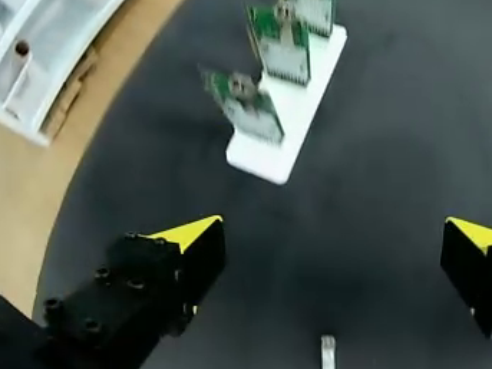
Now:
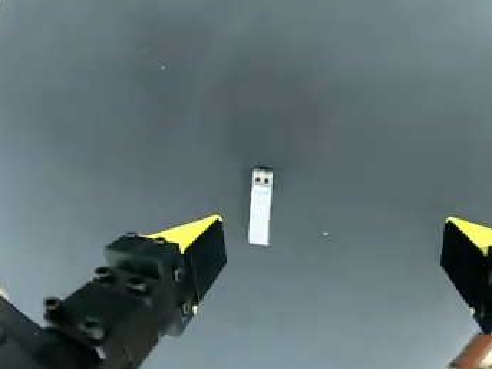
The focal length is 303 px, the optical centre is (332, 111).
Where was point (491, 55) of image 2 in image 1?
hidden
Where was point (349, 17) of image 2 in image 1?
[370, 234]
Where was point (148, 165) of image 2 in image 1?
[247, 340]
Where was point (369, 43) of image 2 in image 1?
[386, 249]
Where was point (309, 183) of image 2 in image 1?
[358, 339]
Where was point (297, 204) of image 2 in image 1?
[352, 352]
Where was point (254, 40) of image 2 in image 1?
[309, 260]
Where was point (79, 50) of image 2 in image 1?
hidden
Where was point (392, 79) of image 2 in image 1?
[404, 269]
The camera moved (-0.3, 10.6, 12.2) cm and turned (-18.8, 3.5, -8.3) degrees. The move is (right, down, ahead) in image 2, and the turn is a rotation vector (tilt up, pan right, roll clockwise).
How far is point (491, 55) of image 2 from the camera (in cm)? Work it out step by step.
In image 1: hidden, so can't triangulate
Depth ≈ 24.5 cm
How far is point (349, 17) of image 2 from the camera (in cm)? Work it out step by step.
In image 1: (370, 234)
Lens distortion: too large to triangulate
Depth ≈ 23.0 cm
